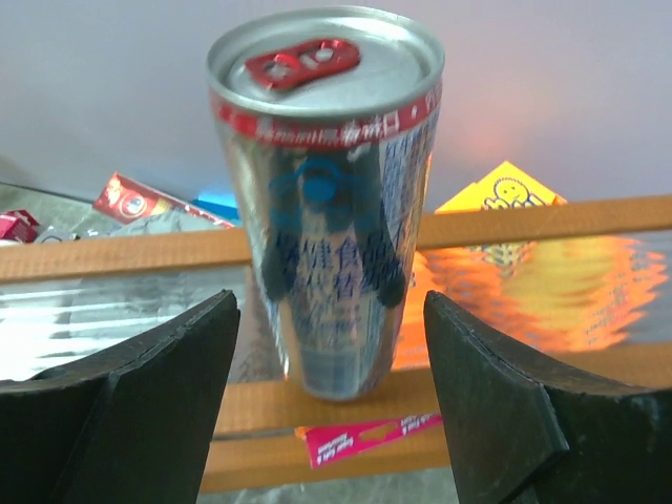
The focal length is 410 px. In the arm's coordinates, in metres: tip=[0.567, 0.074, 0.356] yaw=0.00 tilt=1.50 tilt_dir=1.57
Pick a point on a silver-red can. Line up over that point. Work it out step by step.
Silver-red can: pixel (326, 95)
Where the gripper would land: (329, 301)
Offset right in the picture ≈ 0.002 m
Offset up in the picture ≈ -0.001 m
Picture right, in the arm's axes = (cos(yaw), sin(yaw)) = (cos(0.00), sin(0.00)) = (1.000, 0.000)
Picture up, in the arm's axes = (-sin(yaw), cos(yaw)) = (0.000, 1.000)
Move = offset right * picture right + offset up * picture up = 0.002 * (1.000, 0.000) + (-0.001) * (0.000, 1.000) = (0.002, -0.001) m
New position = tip + move = (0.567, 0.074) + (0.002, -0.001) = (0.569, 0.073) m
Distance to move = sqrt(0.002^2 + (-0.001)^2) = 0.002 m
Lined up to begin with (within 0.02 m)? 0.002 < 0.02, so yes
